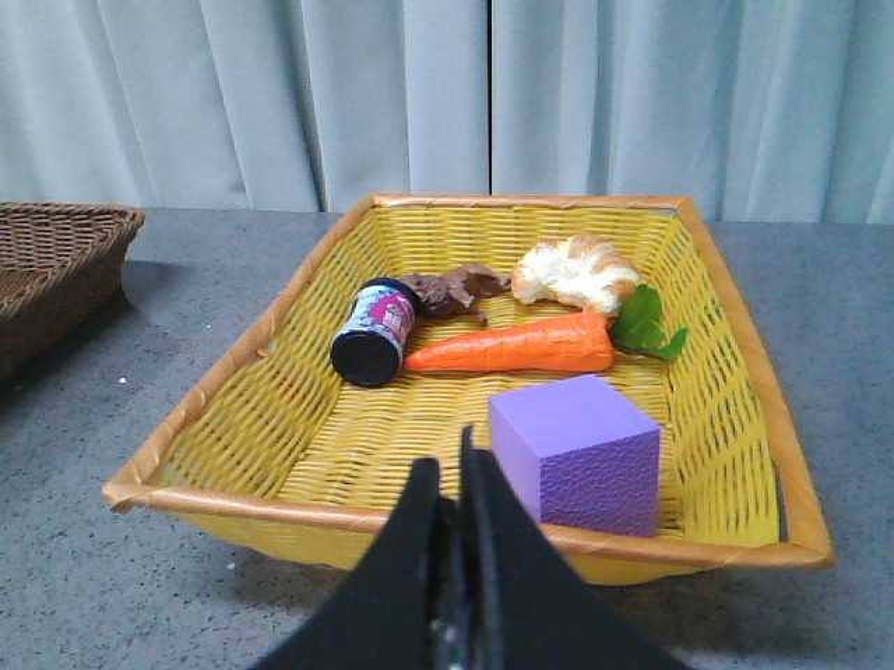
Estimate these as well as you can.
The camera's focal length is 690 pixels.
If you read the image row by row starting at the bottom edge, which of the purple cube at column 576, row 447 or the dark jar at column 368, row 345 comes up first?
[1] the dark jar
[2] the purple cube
[2] the purple cube
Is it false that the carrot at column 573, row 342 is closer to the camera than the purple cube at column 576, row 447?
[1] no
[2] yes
[2] yes
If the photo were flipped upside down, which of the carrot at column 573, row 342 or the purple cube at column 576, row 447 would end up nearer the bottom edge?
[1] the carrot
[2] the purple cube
[1] the carrot
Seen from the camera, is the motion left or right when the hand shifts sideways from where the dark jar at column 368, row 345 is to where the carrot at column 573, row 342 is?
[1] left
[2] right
[2] right
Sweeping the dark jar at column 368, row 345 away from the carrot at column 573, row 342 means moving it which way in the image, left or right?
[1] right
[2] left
[2] left
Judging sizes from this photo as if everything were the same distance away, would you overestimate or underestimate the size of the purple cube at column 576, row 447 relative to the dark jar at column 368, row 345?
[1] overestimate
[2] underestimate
[1] overestimate
